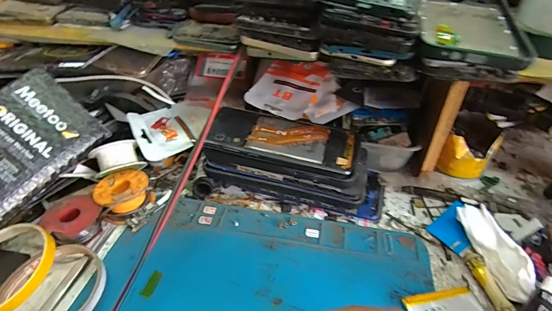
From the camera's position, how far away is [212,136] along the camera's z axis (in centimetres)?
33.5

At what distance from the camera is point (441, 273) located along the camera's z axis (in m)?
0.30

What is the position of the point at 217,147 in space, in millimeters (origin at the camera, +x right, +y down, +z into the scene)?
(-59, -8, 335)

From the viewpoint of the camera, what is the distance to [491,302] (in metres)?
0.27

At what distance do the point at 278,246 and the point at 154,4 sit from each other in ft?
0.98

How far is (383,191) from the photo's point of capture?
374 mm

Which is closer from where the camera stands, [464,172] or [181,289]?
[181,289]

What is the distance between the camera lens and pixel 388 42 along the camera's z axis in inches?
9.70

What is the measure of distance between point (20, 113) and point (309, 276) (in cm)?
31.4

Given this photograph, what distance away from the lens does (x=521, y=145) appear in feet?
1.44

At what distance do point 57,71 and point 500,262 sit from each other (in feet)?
1.54

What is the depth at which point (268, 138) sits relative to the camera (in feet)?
1.11

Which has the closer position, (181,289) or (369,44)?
(369,44)

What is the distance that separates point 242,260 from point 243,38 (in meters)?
0.21

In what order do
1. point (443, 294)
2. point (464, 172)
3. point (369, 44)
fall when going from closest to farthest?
point (369, 44) < point (443, 294) < point (464, 172)

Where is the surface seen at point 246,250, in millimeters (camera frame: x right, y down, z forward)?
(-29, 92, 319)

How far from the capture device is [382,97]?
390 millimetres

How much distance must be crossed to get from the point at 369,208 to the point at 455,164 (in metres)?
0.11

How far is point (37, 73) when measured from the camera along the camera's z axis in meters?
0.33

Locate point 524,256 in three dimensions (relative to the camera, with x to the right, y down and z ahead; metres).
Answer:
(0.220, 0.090, 0.291)

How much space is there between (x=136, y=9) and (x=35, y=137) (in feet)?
0.58

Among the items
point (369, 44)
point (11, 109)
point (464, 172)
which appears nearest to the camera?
point (369, 44)

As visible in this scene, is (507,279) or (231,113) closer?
(507,279)
